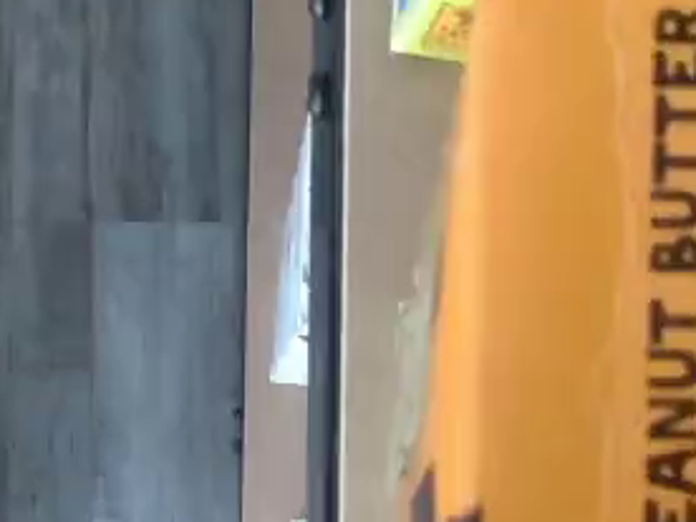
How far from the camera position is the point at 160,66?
104.4 centimetres

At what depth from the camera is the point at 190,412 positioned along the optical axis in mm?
994

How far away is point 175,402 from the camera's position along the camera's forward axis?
3.261 ft

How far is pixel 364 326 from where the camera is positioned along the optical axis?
0.271m

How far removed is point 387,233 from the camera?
27.5cm

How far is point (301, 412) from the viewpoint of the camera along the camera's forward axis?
0.923 m

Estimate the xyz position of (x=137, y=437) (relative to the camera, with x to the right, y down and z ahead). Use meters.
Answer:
(-0.138, 0.115, 0.986)

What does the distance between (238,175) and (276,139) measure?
7.6 centimetres

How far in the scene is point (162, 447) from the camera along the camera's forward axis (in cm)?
98.7

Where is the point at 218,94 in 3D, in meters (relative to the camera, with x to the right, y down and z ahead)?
(-0.088, -0.112, 1.044)

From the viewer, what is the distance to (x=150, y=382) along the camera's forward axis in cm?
99.5

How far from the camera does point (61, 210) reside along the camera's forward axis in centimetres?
101.5

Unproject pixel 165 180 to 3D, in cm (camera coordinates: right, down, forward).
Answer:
(-12.3, -5.4, 102.7)
